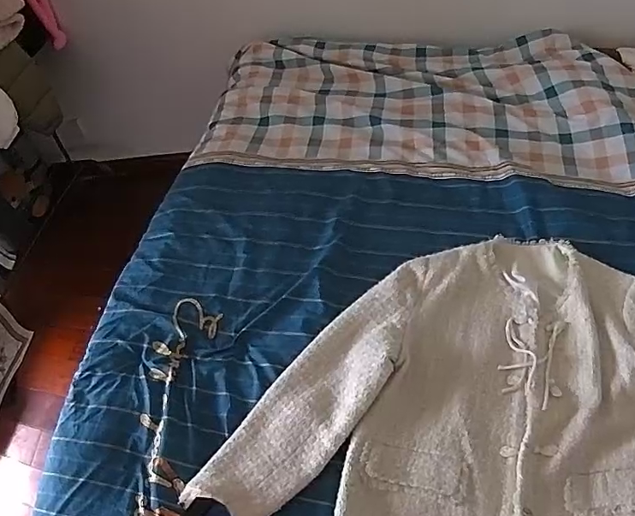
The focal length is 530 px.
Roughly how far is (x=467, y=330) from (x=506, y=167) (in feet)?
1.32

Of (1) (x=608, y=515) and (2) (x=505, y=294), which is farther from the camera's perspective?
(2) (x=505, y=294)

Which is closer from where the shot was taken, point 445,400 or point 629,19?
point 445,400

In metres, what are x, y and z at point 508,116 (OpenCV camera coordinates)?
(0.415, -0.332, 1.114)

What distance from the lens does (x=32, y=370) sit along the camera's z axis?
5.410 feet

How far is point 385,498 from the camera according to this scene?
0.66 m

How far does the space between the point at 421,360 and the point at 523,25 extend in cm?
99.9

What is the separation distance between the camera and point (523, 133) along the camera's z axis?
3.533 feet

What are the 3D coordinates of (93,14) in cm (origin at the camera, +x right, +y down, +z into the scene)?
(-82.1, -86.1, 159.5)

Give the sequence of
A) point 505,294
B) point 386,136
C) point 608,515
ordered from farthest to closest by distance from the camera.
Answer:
point 386,136, point 505,294, point 608,515

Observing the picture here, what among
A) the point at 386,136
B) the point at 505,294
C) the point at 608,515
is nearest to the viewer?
the point at 608,515

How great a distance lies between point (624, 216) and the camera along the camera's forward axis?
0.88 meters

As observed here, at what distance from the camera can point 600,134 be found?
99.3cm

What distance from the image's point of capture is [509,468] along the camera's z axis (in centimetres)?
64.0

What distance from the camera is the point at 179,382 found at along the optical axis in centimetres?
85.7

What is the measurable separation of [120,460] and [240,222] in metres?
0.51

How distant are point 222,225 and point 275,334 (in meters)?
0.30

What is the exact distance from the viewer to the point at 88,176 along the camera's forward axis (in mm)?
2234

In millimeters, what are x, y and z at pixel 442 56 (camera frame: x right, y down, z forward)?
(304, -550, 1318)

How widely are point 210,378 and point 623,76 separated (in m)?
1.10

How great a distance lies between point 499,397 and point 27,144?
7.312 ft

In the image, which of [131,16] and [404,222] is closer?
[404,222]

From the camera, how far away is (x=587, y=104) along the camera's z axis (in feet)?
3.38
